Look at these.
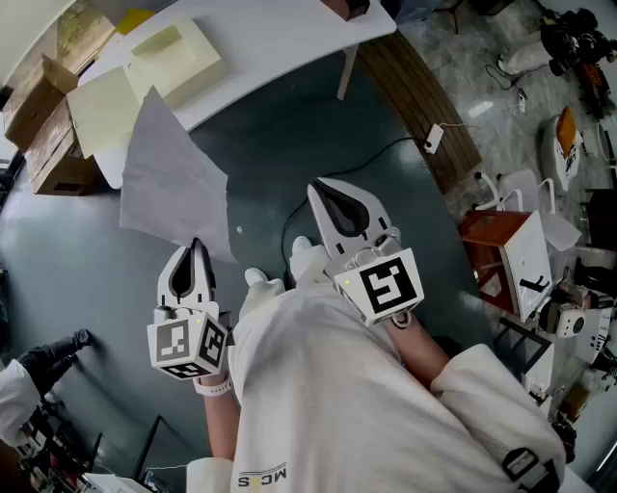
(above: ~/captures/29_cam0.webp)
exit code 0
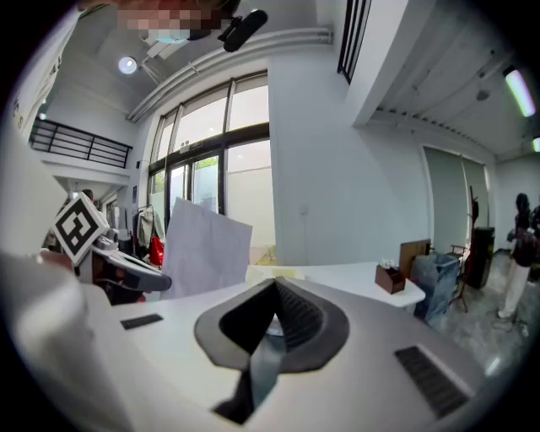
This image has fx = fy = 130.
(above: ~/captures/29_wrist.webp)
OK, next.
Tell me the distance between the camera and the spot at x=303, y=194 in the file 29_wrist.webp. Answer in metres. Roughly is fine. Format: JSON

{"answer_m": 1.5}

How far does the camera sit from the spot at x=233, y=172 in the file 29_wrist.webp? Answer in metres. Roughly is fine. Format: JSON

{"answer_m": 2.1}

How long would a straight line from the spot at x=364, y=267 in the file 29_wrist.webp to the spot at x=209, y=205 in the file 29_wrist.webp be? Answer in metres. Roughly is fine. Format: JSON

{"answer_m": 2.3}

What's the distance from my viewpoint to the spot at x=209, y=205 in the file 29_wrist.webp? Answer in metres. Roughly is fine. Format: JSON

{"answer_m": 2.2}

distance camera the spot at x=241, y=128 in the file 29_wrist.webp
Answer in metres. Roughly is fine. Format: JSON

{"answer_m": 2.0}

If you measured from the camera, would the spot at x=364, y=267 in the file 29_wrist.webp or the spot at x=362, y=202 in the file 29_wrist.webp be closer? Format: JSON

{"answer": "spot at x=364, y=267 in the file 29_wrist.webp"}

